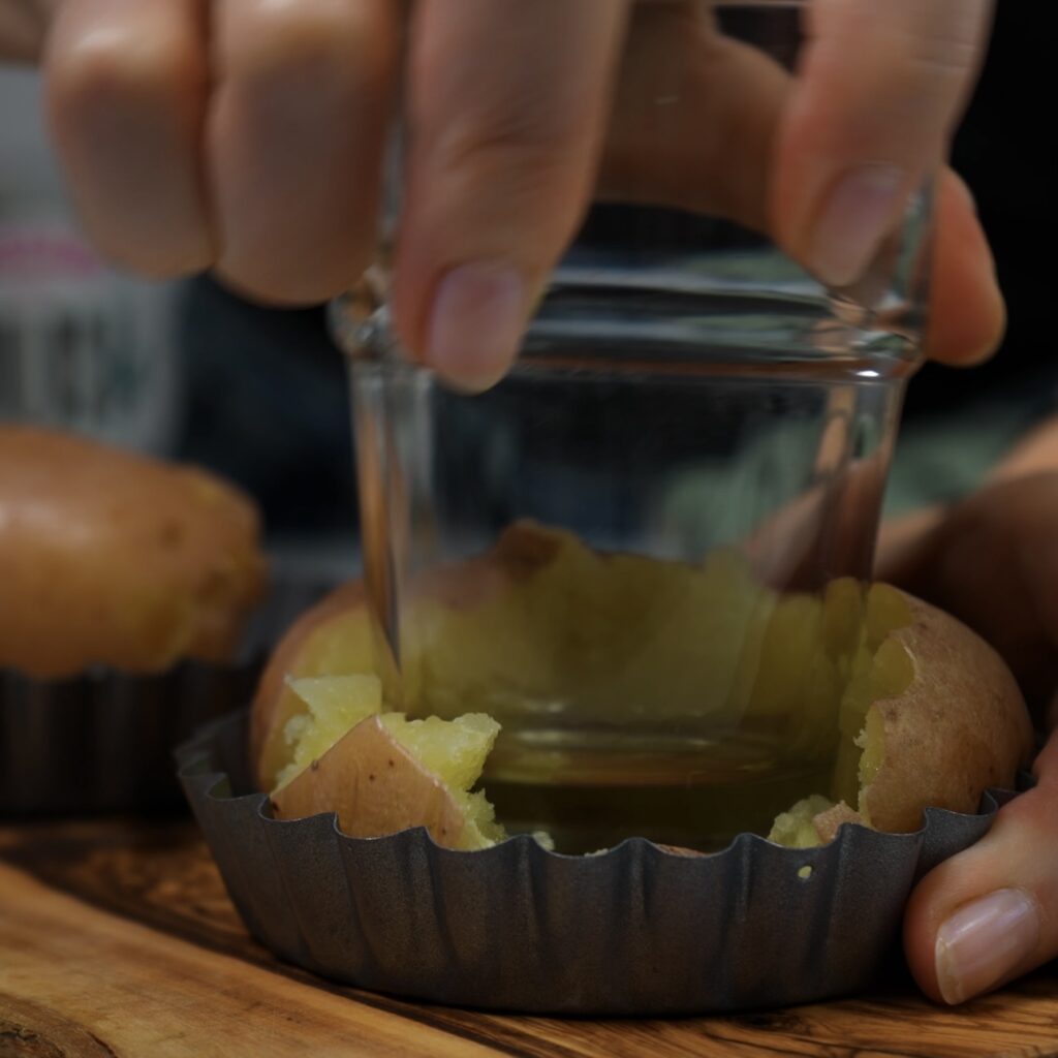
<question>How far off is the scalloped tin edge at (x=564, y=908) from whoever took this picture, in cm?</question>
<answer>The depth is 28.4 cm.</answer>
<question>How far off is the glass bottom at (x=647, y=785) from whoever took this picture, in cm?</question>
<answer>The depth is 29.1 cm.</answer>
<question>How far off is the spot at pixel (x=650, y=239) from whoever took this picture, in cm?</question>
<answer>The depth is 28.3 cm.</answer>
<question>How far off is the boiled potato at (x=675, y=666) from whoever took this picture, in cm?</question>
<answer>The depth is 29.3 cm.</answer>
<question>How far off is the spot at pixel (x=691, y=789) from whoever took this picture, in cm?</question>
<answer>The depth is 29.1 cm.</answer>
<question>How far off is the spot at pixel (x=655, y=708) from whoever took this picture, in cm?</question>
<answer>The depth is 29.1 cm.</answer>
